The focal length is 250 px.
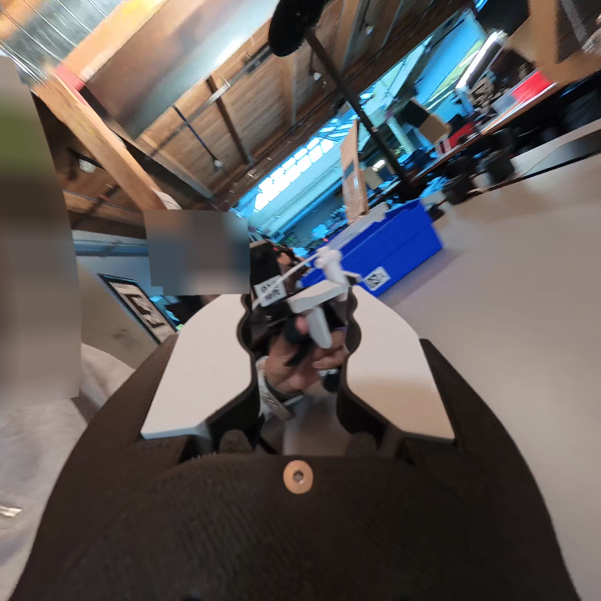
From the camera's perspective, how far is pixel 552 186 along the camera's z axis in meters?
0.383

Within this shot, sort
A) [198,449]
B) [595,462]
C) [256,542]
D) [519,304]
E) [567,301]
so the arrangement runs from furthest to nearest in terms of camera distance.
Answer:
1. [519,304]
2. [567,301]
3. [595,462]
4. [198,449]
5. [256,542]

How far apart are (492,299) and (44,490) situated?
0.465 m

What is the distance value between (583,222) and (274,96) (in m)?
5.862

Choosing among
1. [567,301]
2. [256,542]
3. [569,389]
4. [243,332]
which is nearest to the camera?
[256,542]

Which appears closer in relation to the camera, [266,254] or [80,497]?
[80,497]

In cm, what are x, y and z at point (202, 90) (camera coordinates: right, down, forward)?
(-133.9, -285.7, 346.6)

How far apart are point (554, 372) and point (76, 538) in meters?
0.235

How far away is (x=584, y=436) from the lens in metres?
0.130

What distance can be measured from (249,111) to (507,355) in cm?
573.8

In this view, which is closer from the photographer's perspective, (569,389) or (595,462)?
(595,462)

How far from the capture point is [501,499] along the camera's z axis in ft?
0.169

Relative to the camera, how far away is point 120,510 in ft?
0.149

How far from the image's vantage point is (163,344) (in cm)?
8.7

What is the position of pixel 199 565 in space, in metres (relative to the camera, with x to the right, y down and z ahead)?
(-0.016, 0.041, 0.040)

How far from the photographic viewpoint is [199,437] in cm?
6.2

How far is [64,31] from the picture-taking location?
1.423 m

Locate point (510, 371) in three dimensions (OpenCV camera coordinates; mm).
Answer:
(152, 52, 184)

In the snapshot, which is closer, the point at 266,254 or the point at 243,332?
the point at 243,332

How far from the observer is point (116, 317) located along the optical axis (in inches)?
148.69

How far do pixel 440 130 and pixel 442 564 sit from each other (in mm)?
3062

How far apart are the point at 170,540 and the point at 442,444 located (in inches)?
2.30

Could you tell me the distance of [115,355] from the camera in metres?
3.655
